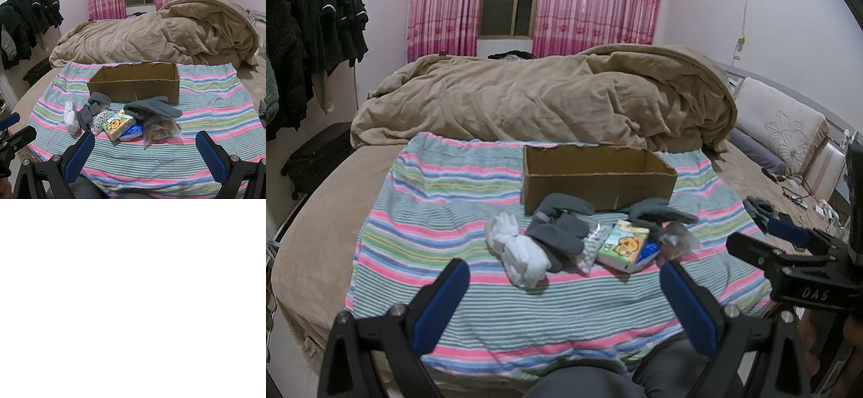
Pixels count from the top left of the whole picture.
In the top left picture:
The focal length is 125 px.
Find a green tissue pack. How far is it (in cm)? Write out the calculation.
Pixel: (118, 123)
Endpoints: (106, 134), (129, 115)
Span in pixels = sqrt((129 - 106)**2 + (134 - 115)**2) = 30 px
Actual span ~ 6.0 cm
Distance = focal length * actual span / span in pixels = 125 * 6.0 / 30 = 25.0 cm
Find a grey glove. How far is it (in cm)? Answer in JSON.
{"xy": [153, 108], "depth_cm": 23.7}
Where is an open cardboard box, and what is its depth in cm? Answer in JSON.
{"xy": [134, 86], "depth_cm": 30.5}
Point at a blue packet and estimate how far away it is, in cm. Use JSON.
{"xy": [134, 131], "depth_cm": 24.9}
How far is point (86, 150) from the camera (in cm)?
8.8
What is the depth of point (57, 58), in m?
0.697
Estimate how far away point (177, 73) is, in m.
0.330
